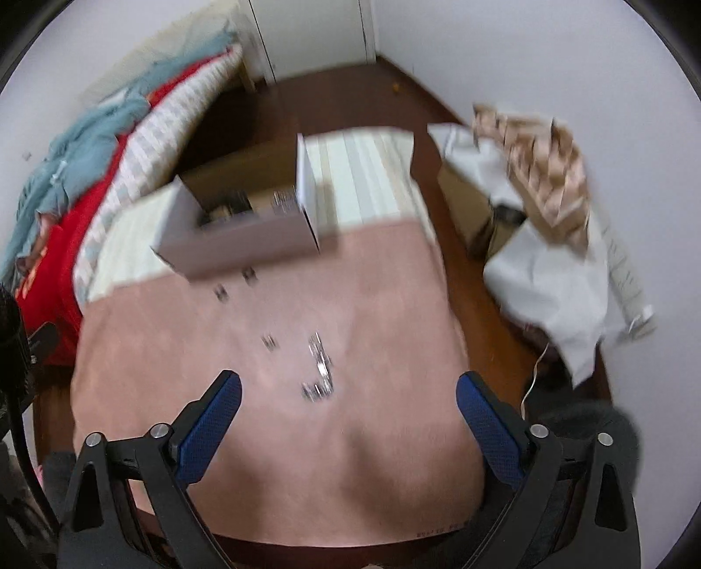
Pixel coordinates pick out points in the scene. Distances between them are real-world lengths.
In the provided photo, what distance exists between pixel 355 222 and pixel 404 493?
0.928ft

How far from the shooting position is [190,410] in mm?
75

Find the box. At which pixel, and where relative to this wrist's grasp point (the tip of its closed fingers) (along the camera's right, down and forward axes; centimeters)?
(246, 244), offset (-10.8, -9.2, 13.7)

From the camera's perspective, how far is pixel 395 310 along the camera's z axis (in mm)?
252

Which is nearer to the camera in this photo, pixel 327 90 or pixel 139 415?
pixel 139 415

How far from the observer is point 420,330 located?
0.241m

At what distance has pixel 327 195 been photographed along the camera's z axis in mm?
326

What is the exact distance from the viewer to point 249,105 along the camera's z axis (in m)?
1.475

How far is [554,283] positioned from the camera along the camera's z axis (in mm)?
496

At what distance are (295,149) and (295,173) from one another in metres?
0.039

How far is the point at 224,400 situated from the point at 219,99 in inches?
103.23

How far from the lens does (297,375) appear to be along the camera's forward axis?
0.781 feet

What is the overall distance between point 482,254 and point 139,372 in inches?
32.83

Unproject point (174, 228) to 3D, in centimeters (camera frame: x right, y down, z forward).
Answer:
(-21.7, -8.6, 28.0)

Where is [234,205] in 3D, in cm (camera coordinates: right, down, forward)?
(-14.9, -12.1, 31.7)

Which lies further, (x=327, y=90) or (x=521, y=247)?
(x=327, y=90)

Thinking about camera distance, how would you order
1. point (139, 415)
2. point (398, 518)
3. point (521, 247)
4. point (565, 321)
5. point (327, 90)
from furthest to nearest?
point (327, 90), point (521, 247), point (565, 321), point (139, 415), point (398, 518)

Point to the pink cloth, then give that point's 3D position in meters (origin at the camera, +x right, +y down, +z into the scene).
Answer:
(394, 306), at (0.044, 0.008, 0.254)

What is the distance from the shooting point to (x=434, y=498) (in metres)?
0.176
